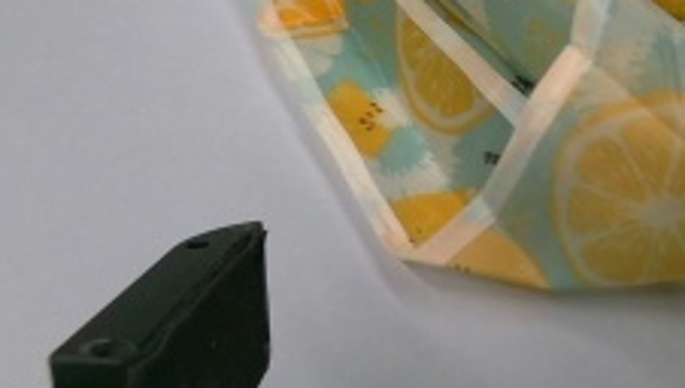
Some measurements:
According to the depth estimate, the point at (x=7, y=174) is 20.7 centimetres from the camera.
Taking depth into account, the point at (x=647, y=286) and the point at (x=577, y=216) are 3.1 centimetres apart.
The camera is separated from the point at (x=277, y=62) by 21.8 centimetres.
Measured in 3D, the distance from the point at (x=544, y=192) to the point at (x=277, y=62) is 10.6 centimetres.
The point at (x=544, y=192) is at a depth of 14.5 centimetres.
